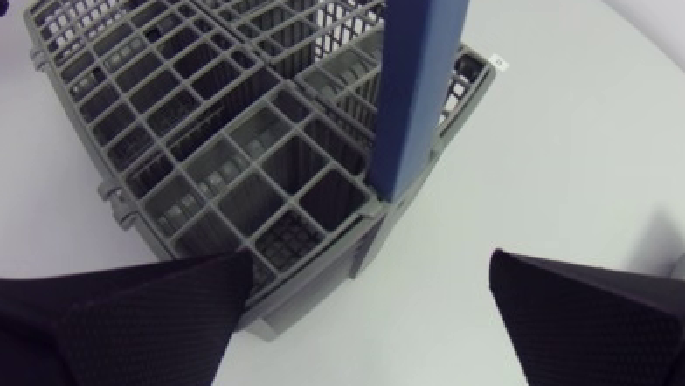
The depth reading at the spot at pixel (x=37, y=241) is 222mm.
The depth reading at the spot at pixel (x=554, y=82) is 323mm.
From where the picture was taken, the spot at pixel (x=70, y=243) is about 225mm away.
